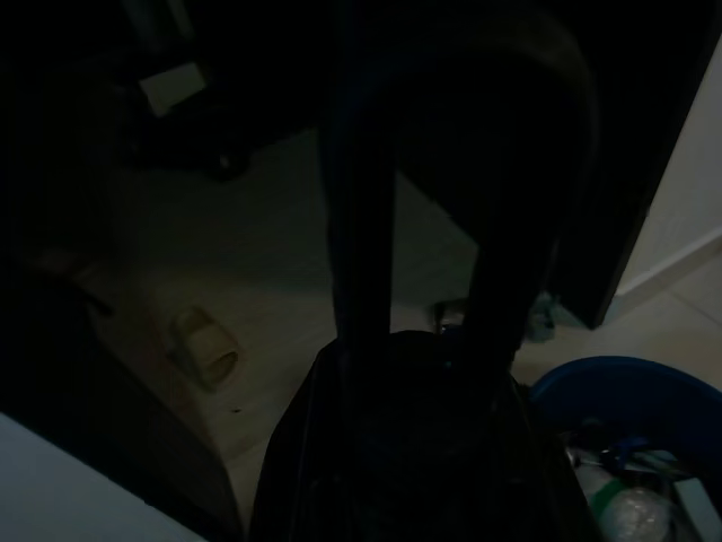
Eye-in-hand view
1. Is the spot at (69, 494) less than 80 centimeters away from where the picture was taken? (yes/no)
yes
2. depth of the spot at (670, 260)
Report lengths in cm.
approximately 90.5 centimeters
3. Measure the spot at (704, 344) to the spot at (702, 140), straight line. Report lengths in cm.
approximately 40.6 centimeters
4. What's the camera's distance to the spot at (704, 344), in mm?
approximately 863 millimeters
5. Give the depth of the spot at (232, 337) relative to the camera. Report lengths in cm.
approximately 97.6 centimeters
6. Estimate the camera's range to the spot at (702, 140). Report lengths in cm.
approximately 69.0 centimeters
